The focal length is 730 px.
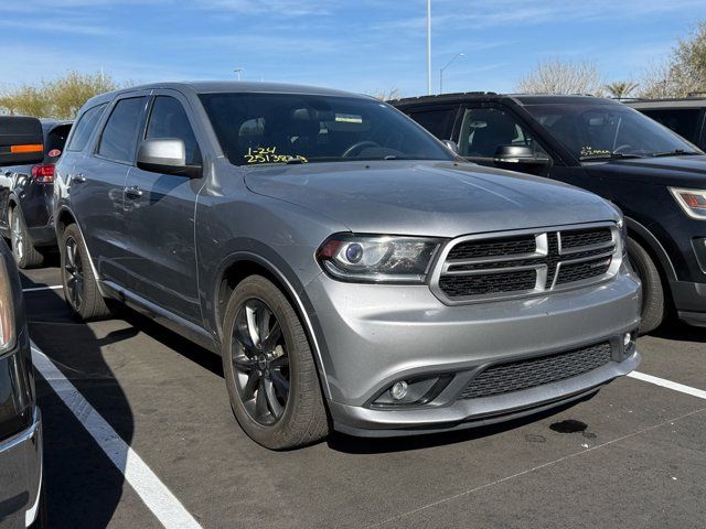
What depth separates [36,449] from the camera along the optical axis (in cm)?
221

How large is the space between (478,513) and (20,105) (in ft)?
129

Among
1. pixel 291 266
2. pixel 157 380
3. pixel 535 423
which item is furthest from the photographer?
pixel 157 380

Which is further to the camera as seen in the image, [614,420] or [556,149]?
[556,149]

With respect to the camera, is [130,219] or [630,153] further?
[630,153]

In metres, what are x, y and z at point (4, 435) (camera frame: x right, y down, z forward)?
(-1.00, 0.49, 2.11)

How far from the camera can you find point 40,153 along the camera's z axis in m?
3.46

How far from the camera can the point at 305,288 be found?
3.04 m

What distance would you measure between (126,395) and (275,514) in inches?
70.3

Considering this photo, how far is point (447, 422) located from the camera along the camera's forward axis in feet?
9.79

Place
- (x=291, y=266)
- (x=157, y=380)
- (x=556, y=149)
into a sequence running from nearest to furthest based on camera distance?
(x=291, y=266) < (x=157, y=380) < (x=556, y=149)

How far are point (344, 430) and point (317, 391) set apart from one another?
0.21 m

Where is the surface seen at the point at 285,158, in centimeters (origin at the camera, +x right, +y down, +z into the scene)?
(-38, -59, 409)

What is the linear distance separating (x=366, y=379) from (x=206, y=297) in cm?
128

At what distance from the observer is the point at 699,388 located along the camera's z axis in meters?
4.36

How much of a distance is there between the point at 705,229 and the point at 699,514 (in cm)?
250

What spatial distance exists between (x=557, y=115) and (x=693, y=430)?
130 inches

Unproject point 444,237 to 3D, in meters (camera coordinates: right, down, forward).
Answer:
(0.37, -0.11, 3.00)

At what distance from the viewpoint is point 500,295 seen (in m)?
3.13

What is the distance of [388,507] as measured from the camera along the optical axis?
3.00 meters

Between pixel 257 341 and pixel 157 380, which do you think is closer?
pixel 257 341

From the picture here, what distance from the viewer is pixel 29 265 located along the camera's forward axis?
29.0 ft

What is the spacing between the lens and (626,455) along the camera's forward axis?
3.46 m
